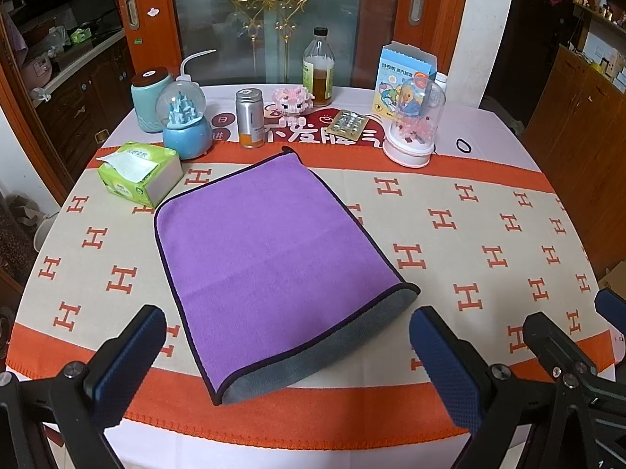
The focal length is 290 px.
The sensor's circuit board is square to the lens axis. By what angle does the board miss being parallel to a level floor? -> 36°.
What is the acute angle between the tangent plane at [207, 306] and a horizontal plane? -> 1°.
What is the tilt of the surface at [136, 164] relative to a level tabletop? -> 6°.
